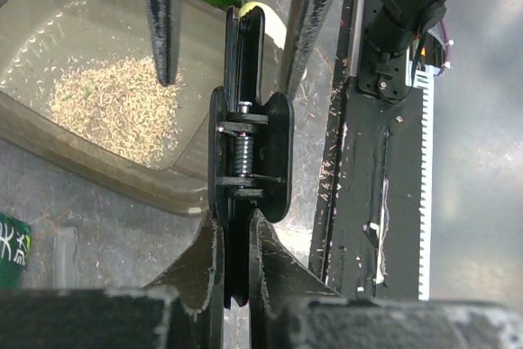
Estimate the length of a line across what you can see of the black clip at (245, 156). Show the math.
Physical size ~ 2.4 cm
Endpoints: (209, 156), (291, 158)
Apparent size = sqrt((291 - 209)**2 + (158 - 156)**2) = 82 px
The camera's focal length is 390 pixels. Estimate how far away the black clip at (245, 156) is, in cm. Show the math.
Distance = focal length * physical size / apparent size = 390 * 2.4 / 82 = 11.4 cm
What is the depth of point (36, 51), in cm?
51.0
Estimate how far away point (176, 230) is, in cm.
45.8
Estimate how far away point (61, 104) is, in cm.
48.5
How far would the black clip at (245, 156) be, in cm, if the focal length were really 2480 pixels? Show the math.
Distance = focal length * physical size / apparent size = 2480 * 2.4 / 82 = 72.6 cm
